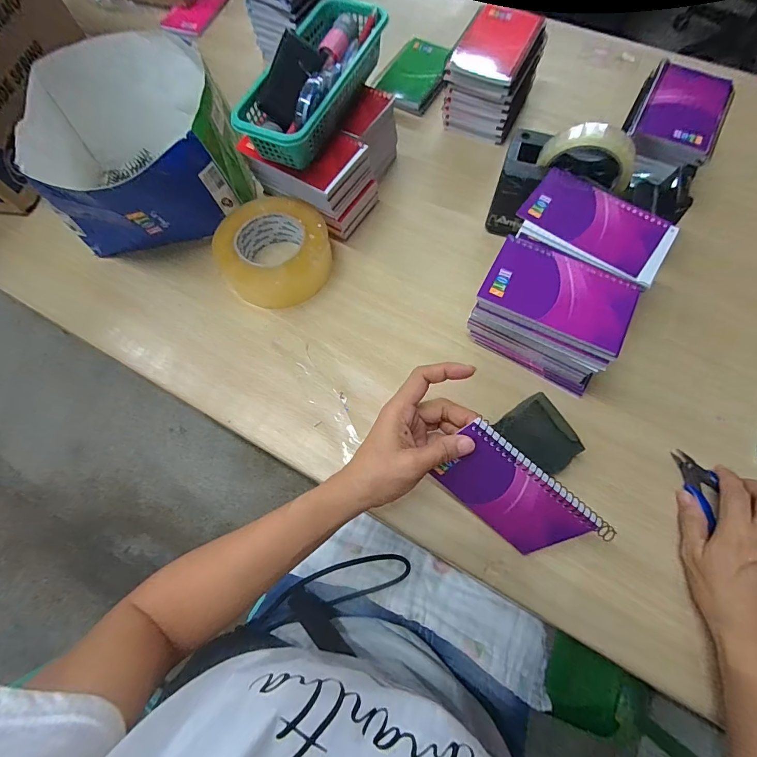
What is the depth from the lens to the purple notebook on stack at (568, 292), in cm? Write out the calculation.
Opposite edges: (490, 267), (628, 327)
Real span across the view ≈ 14.1 cm
Span in the image = √((628 − 490)² + (327 − 267)²) = 150 px
Focal length ≈ 380 px
Depth = focal length × real span ÷ span in the image = 380 × 14.1 ÷ 150 = 35.7 cm
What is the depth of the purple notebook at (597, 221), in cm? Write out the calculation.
Opposite edges: (529, 196), (665, 258)
Real span across the view ≈ 14.8 cm
Span in the image = √((665 − 529)² + (258 − 196)²) = 149 px
Depth = focal length × real span ÷ span in the image = 380 × 14.8 ÷ 149 = 37.7 cm
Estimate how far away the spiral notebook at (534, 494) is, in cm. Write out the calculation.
Opposite edges: (467, 424), (607, 541)
Real span across the view ≈ 15.4 cm
Span in the image = √((607 − 467)² + (541 − 424)²) = 182 px
Depth = focal length × real span ÷ span in the image = 380 × 15.4 ÷ 182 = 32.2 cm
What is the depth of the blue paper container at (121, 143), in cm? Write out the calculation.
Opposite edges: (13, 160), (245, 160)
Real span across the view ≈ 28.7 cm
Span in the image = 245 − 13 = 232 px
Depth = focal length × real span ÷ span in the image = 380 × 28.7 ÷ 232 = 47.0 cm
